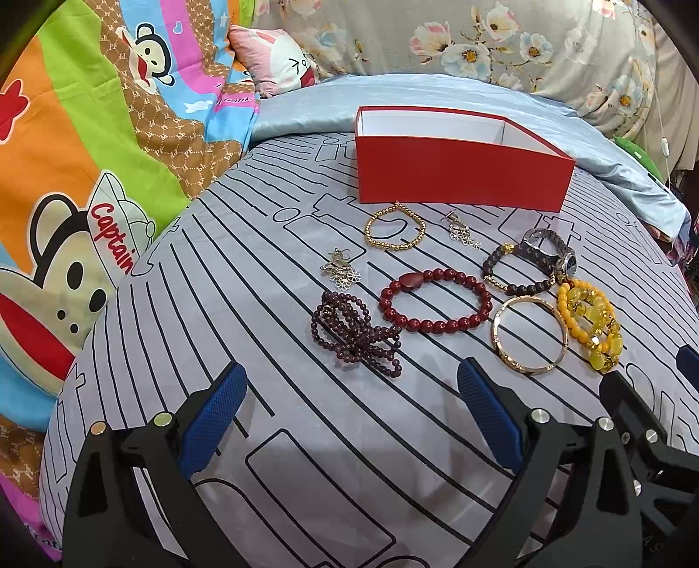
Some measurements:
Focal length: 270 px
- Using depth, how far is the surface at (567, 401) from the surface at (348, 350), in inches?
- around 5 in
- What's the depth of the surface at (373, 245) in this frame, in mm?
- around 203 mm
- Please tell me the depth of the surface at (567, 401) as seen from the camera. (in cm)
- around 10 cm
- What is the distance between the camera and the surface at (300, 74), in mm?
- around 791 mm
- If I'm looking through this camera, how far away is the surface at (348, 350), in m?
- around 0.14 m
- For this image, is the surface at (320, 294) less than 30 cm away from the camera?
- yes
